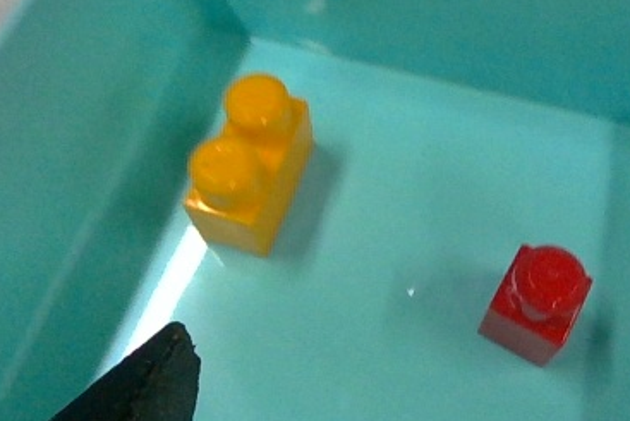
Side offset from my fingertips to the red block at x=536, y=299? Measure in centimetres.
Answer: Right 3.2 centimetres.
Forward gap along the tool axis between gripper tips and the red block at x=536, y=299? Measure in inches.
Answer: 4.4 inches.
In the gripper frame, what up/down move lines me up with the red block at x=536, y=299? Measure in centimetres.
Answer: Down 9.2 centimetres.
